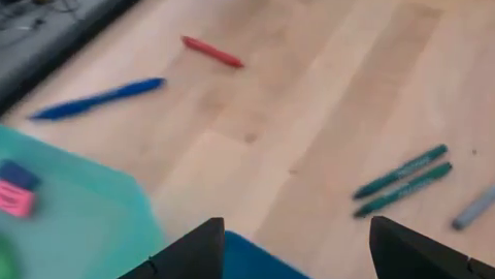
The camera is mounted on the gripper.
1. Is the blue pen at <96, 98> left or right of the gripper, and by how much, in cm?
Estimate: 18.5 cm left.
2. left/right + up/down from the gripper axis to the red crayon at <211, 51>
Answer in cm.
Shift 7.2 cm left and 5.9 cm up.
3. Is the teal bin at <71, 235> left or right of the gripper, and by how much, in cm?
Estimate: 16.9 cm left.
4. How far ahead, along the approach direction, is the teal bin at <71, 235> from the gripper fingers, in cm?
Around 13.8 cm to go.
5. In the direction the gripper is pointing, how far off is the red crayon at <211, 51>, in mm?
Still 284 mm.
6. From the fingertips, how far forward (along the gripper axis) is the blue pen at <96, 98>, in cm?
About 24.5 cm.
